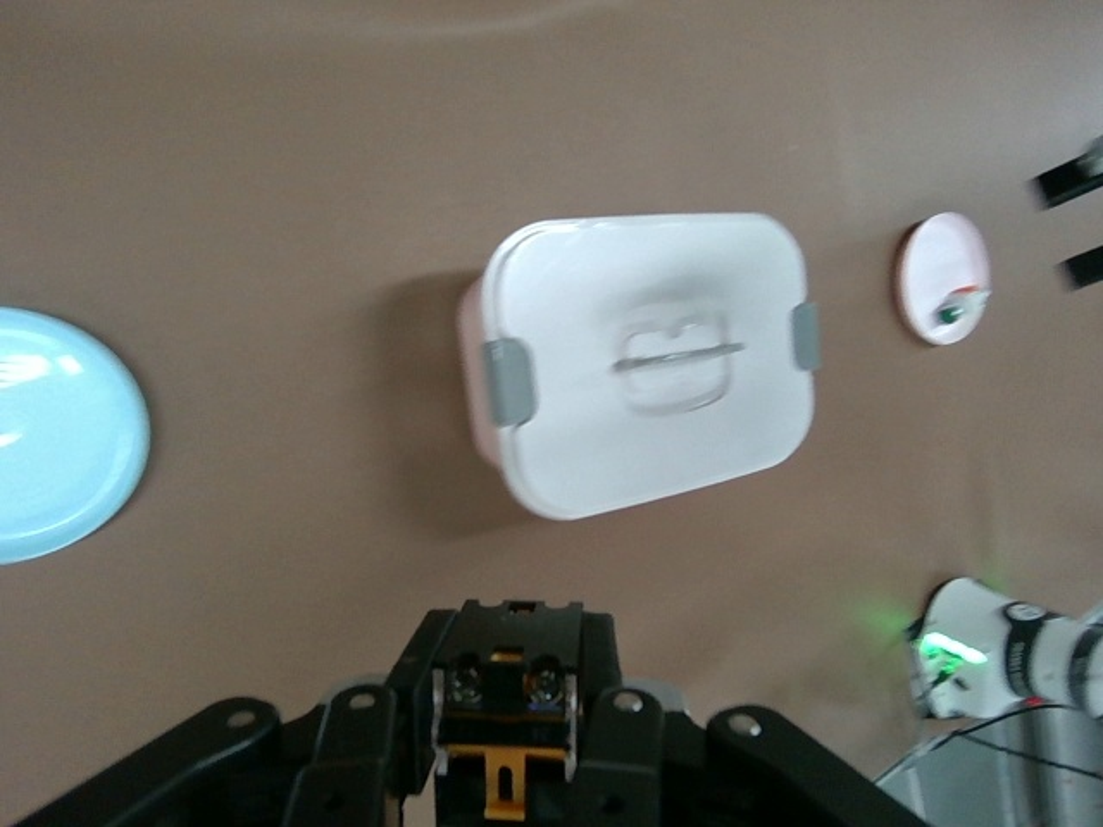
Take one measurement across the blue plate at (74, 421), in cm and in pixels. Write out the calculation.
Real size: about 16.3 cm
Edge pixels: (74, 328), (74, 541)
Apparent size = 541 - 328 = 213 px
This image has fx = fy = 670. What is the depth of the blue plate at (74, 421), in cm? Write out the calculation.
Distance = focal length * real size / apparent size = 670 * 16.3 / 213 = 51.3 cm
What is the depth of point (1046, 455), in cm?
112.1
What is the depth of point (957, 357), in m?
1.00
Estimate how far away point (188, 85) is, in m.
0.53
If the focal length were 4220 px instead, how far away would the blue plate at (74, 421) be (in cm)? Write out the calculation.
Distance = focal length * real size / apparent size = 4220 * 16.3 / 213 = 322.9 cm
